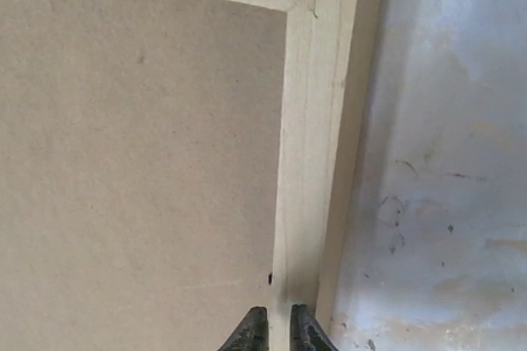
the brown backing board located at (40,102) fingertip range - 111mm.
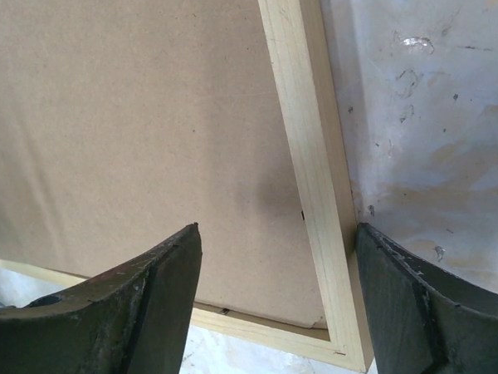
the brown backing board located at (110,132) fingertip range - 124mm.
